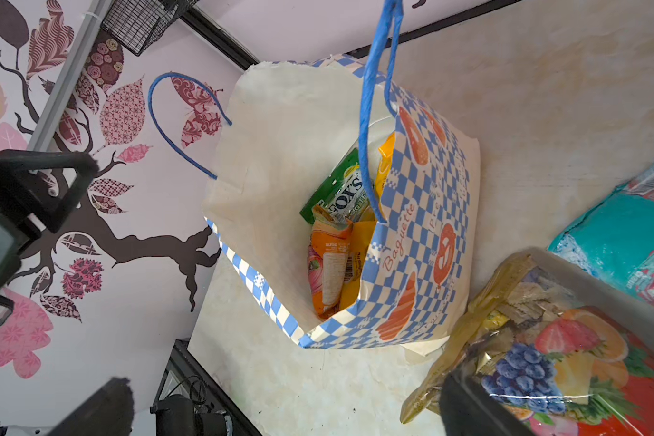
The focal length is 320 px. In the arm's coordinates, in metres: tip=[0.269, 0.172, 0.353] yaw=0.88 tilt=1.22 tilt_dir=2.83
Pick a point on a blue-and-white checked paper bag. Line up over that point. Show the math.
Blue-and-white checked paper bag: pixel (425, 215)
Going straight down, the gripper lands at: (551, 434)
Error right in the picture ≈ 0.003 m
Error up in the picture ≈ 0.133 m
Picture right, in the arm's axes = (cos(yaw), sin(yaw)) = (cos(0.88), sin(0.88)) = (0.637, 0.771)
Picture up, in the arm's axes = (-sin(yaw), cos(yaw)) = (-0.771, 0.637)
Move = error right × picture right + error up × picture up = 0.003 × (0.637, 0.771) + 0.133 × (-0.771, 0.637) = (-0.101, 0.087) m
New position = tip + move = (0.269, 0.172) + (-0.101, 0.087) = (0.168, 0.259) m
Length of the move = √((-0.101)² + 0.087²) = 0.133 m
Already lined up (within 0.02 m)? 0.133 ≥ 0.02, so no
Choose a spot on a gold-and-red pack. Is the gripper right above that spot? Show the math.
Gold-and-red pack: pixel (583, 382)
Going straight down, the gripper lands at: (551, 434)
Error right in the picture ≈ 0.047 m
Error up in the picture ≈ 0.027 m
Picture right, in the arm's axes = (cos(yaw), sin(yaw)) = (cos(0.88), sin(0.88)) = (0.637, 0.771)
Picture up, in the arm's axes = (-sin(yaw), cos(yaw)) = (-0.771, 0.637)
Move = error right × picture right + error up × picture up = 0.047 × (0.637, 0.771) + 0.027 × (-0.771, 0.637) = (0.009, 0.053) m
New position = tip + move = (0.269, 0.172) + (0.009, 0.053) = (0.278, 0.225) m
Length of the move = √(0.009² + 0.053²) = 0.054 m
Lined up (within 0.02 m)? 0.054 ≥ 0.02, so no
